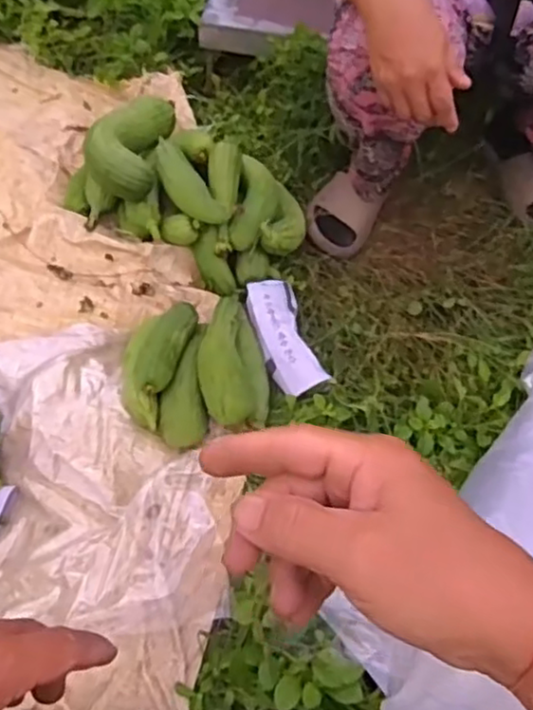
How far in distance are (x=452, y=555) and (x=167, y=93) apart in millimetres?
1002

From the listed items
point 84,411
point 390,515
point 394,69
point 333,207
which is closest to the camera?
point 390,515

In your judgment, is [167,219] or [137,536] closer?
[137,536]

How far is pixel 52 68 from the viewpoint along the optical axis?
48.30 inches

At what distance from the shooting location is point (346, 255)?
41.48 inches

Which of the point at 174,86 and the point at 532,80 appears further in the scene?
the point at 174,86

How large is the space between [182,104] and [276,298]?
0.402 meters

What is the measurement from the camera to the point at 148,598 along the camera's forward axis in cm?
73.7

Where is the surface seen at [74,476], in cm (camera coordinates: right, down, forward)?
(-23.0, 14.6, 81.9)

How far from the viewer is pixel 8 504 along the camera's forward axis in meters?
0.830

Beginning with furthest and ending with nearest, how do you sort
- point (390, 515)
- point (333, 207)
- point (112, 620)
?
point (333, 207) > point (112, 620) > point (390, 515)

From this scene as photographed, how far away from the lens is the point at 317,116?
1.097 m

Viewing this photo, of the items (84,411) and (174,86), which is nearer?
(84,411)

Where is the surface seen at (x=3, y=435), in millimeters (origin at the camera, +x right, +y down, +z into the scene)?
(-332, 101, 862)

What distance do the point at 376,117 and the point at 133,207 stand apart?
0.369 metres

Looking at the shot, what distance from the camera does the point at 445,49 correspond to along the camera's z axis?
64.9cm

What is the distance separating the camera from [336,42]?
732mm

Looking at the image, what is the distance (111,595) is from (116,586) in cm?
1.1

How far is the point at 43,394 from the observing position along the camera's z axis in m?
0.859

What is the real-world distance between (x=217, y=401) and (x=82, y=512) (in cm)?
20.4

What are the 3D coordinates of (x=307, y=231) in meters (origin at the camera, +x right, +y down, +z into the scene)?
(0.065, -0.195, 1.052)

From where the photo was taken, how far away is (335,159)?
1.106 meters

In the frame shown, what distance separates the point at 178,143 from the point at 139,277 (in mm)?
210
